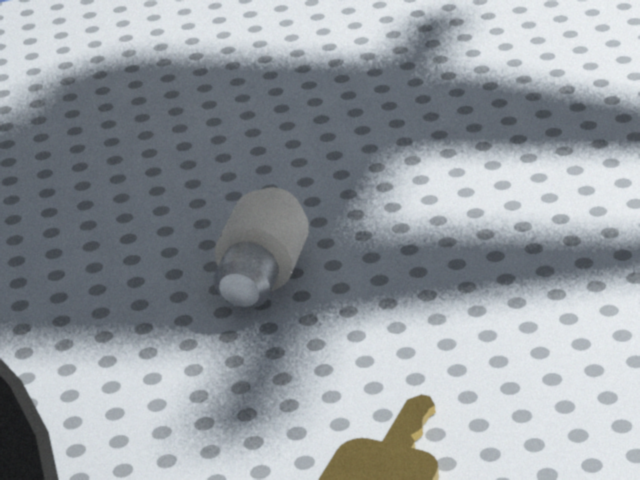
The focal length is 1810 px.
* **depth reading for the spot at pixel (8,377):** 42.5 cm.
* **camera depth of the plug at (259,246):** 50.2 cm.
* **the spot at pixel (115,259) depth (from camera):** 53.7 cm.
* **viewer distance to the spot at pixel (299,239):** 51.3 cm.
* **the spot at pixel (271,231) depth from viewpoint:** 50.3 cm.
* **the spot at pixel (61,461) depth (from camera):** 46.7 cm.
